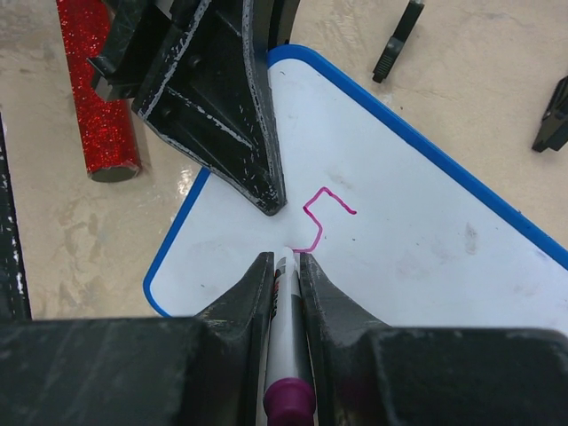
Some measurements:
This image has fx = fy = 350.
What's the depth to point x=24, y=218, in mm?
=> approx. 306 mm
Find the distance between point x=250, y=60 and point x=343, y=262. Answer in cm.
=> approx. 10.8 cm
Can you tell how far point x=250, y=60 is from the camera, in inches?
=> approx. 5.7 in
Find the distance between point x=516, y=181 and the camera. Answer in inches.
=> approx. 11.6 in
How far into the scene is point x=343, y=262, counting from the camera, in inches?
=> approx. 7.4 in
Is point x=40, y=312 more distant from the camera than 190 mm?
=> yes
